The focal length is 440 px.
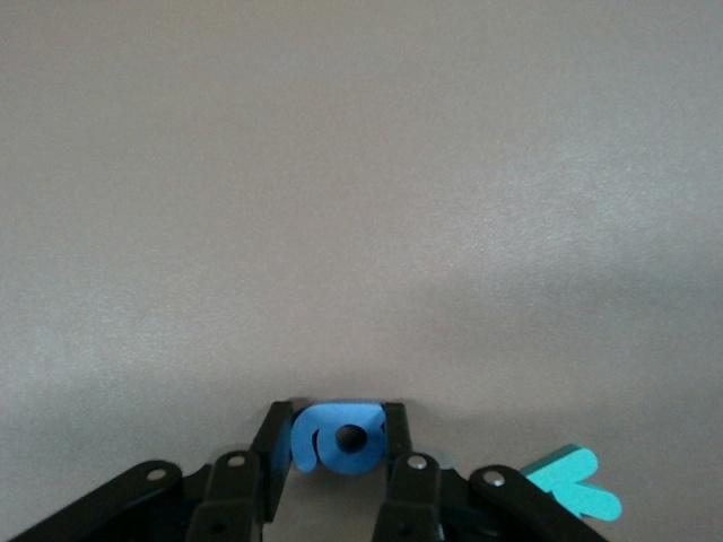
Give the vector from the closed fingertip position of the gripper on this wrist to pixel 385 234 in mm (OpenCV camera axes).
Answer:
(18, -78, 3)

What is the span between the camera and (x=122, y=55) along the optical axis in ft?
0.58

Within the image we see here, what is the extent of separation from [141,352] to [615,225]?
18.5 cm

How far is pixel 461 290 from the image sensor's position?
0.16 m

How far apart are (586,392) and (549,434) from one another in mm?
20

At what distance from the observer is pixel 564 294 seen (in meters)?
0.16

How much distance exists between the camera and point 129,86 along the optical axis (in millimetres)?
175

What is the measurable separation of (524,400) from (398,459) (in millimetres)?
63

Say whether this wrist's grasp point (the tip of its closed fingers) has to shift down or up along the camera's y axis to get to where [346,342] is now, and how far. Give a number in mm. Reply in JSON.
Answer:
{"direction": "up", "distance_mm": 37}

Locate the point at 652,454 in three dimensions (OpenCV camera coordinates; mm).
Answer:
(103, 64, 155)

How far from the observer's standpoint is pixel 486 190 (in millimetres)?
168

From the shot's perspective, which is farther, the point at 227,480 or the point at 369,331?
the point at 369,331

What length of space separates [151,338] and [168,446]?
4.0 centimetres

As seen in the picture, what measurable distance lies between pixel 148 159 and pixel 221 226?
0.133 feet

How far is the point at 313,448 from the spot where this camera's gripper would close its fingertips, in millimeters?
16

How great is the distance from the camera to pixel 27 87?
0.17 meters

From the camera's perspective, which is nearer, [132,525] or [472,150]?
[132,525]

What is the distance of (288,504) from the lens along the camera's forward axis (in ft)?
0.51

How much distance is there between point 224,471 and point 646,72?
20.7 centimetres

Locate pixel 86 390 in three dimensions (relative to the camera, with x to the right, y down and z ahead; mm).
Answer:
(-104, 43, 162)

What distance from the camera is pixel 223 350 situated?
16.3cm

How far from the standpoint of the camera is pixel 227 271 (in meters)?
0.17

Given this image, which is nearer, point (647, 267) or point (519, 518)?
point (519, 518)

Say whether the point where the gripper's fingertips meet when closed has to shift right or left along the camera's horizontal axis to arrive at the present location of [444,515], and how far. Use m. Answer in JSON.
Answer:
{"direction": "right", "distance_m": 0.030}

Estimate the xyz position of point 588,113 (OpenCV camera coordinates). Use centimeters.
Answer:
(8.8, -6.4, 17.1)
